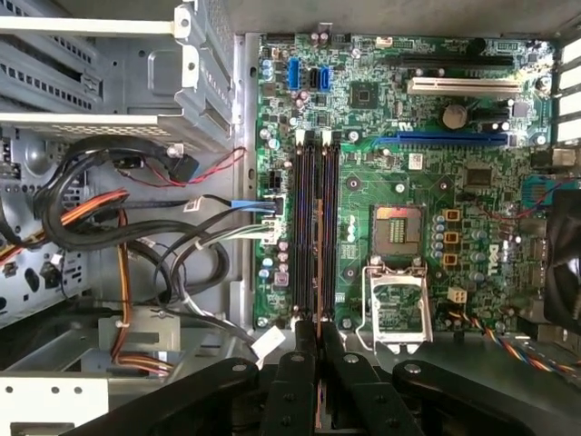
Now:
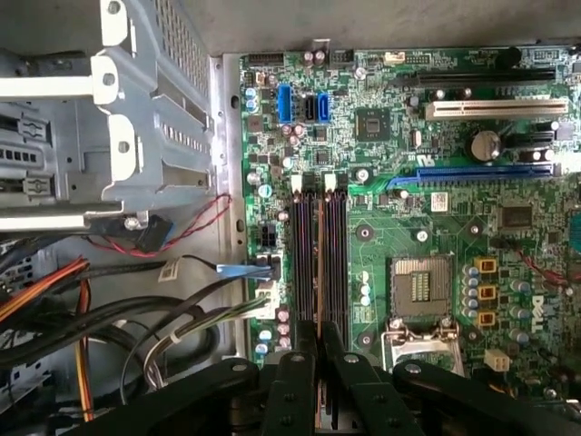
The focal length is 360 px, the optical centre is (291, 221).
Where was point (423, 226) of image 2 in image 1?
[401, 181]
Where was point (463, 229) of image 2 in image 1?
[434, 185]
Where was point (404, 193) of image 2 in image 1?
[386, 151]
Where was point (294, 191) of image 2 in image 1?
[298, 143]
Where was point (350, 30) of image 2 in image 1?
[349, 16]
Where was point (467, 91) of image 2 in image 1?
[441, 70]
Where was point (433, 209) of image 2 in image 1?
[410, 167]
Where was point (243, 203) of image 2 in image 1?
[255, 155]
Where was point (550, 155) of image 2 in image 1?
[506, 126]
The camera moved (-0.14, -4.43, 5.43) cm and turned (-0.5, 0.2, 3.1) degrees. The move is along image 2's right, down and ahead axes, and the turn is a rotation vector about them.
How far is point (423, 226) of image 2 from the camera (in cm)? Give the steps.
In image 1: (401, 181)
Lens distortion: small
Corrected for the turn = (401, 181) rotated by (0.5, -0.2, -3.1) degrees = (397, 172)
Parallax in y = 172 − 226 = -54 px
Pixels from centre = 172 − 221 = -49 px
Depth = (focal length × move down − pixels from centre × move ahead) ÷ parallax = (360 × (-4.43) − (-49) × 5.43) ÷ (-54) = (-1594.8 − (-266.07)) ÷ (-54) = -1328.73 ÷ (-54) = 24.6 cm
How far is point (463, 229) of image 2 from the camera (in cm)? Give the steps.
In image 1: (434, 185)
Lens distortion: small
Corrected for the turn = (434, 185) rotated by (0.5, -0.2, -3.1) degrees = (430, 174)
Parallax in y = 174 − 229 = -55 px
Pixels from centre = 174 − 221 = -47 px
Depth = (focal length × move down − pixels from centre × move ahead) ÷ parallax = (360 × (-4.43) − (-47) × 5.43) ÷ (-55) = (-1594.8 − (-255.21)) ÷ (-55) = -1339.59 ÷ (-55) = 24.4 cm
